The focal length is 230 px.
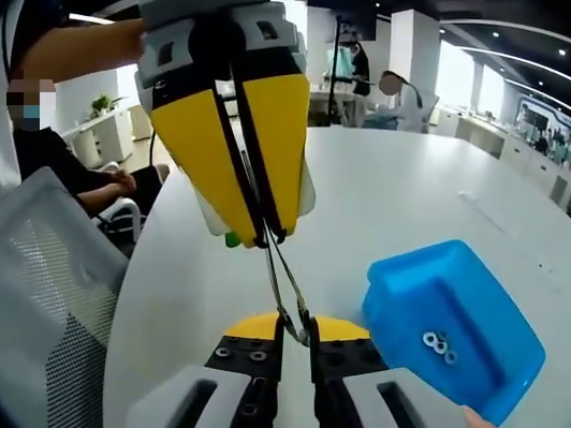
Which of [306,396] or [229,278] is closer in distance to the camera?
[306,396]

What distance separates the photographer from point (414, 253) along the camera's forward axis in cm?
17.0

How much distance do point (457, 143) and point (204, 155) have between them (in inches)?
40.48

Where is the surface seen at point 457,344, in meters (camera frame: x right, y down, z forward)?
(0.155, 0.121, 0.136)

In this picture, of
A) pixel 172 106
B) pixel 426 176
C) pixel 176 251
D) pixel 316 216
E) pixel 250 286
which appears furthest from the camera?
pixel 426 176

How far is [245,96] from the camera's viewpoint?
0.07 metres

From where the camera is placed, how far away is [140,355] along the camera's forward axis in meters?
0.14

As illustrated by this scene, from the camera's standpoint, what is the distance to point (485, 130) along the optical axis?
186.3 cm

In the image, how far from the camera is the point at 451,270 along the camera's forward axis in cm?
18.6

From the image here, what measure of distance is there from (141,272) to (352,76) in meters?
1.92

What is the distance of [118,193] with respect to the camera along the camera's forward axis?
65.0 cm

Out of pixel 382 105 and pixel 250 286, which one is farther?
pixel 382 105

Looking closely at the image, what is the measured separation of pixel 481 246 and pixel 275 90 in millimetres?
348

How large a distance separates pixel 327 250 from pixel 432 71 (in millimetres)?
4413

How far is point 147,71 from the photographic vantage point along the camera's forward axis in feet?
0.22

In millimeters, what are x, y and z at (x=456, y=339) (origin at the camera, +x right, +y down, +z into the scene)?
(156, 117, 140)

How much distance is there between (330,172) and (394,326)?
322 millimetres

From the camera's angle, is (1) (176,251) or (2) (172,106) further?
(1) (176,251)

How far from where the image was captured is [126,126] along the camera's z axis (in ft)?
8.19

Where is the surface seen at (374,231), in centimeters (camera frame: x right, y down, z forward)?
(11.3, 2.2, 27.4)

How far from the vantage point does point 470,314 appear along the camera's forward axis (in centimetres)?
15.3

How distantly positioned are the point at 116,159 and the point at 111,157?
0.10 meters

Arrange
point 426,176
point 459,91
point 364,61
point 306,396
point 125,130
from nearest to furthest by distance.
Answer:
point 306,396, point 426,176, point 364,61, point 125,130, point 459,91
